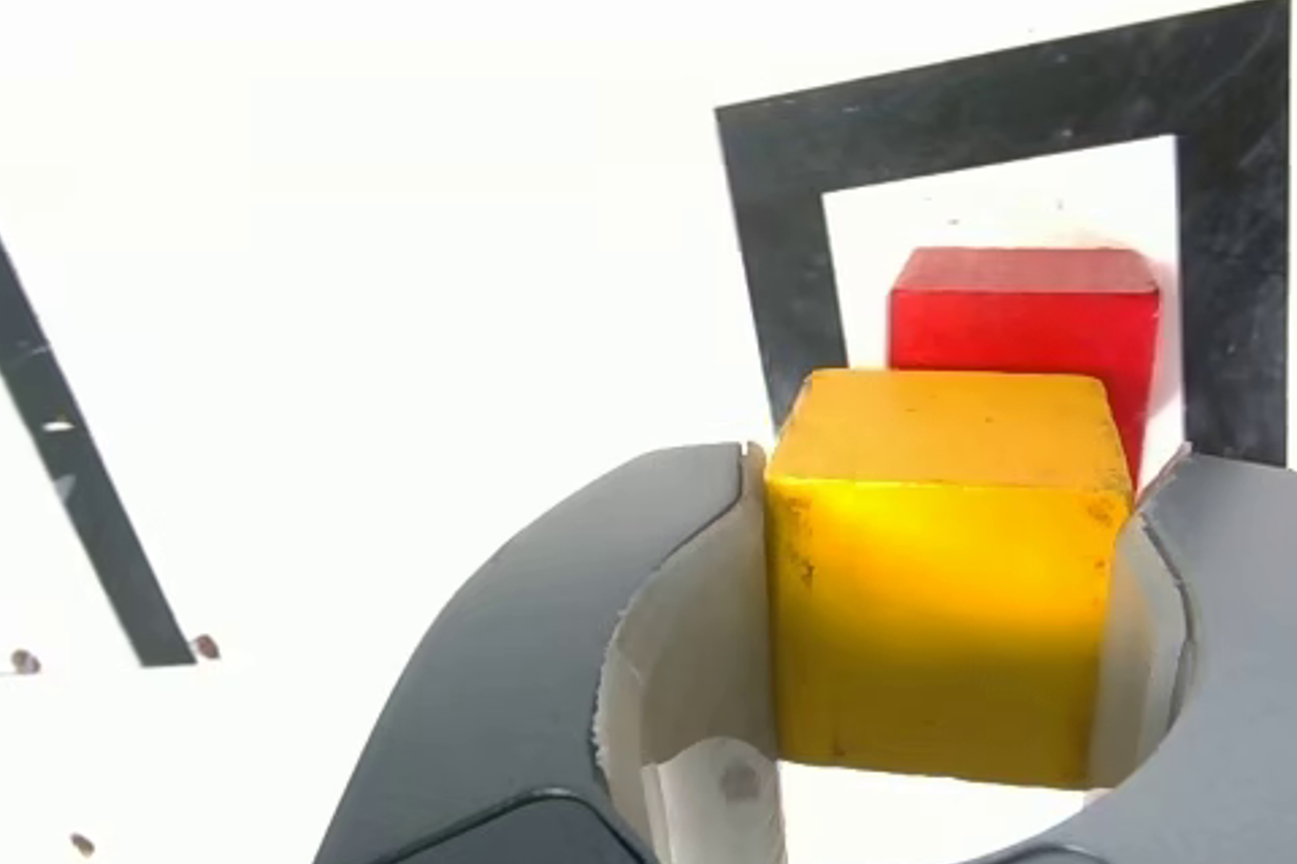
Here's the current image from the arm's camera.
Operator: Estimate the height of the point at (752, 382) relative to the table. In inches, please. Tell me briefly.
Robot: It's 0.0 inches up.
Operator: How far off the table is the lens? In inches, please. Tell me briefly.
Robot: It's 8.0 inches up.
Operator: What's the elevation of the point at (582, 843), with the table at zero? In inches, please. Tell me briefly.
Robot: Its height is 6.0 inches.
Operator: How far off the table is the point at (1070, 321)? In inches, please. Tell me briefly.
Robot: Its height is 1.9 inches.
